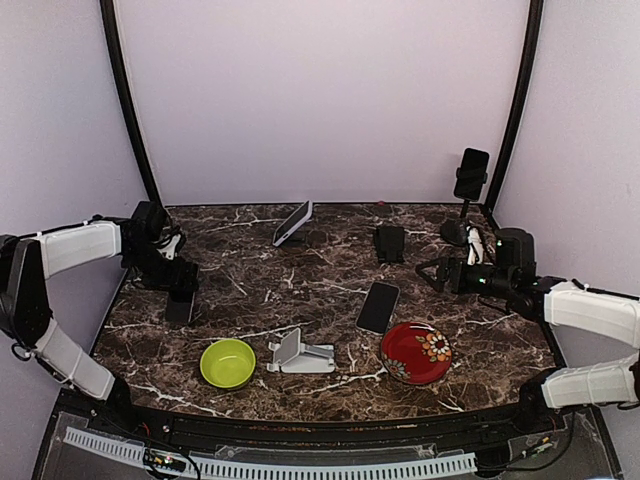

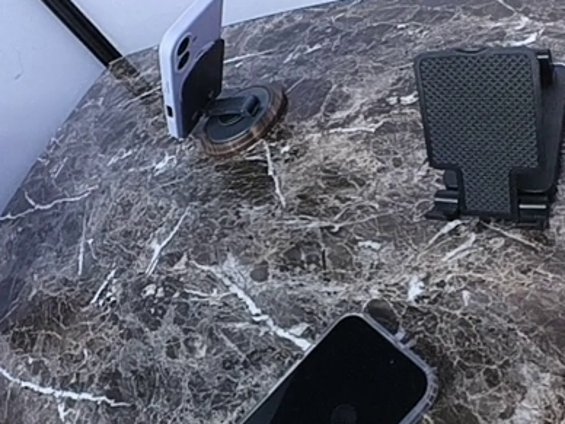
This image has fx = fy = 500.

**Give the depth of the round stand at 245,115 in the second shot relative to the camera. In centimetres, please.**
The camera is 45.3 cm from the round stand at 245,115 in the second shot.

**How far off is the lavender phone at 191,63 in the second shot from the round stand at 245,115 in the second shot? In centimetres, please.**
~7.7 cm

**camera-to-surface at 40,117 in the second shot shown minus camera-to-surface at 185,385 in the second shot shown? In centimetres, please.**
Just about 49.7 cm.

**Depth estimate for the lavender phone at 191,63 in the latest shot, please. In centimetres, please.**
About 39.9 cm from the camera.

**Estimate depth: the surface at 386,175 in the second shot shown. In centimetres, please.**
It's about 33.5 cm away.

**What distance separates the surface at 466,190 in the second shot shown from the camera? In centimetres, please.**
26.9 cm, roughly.

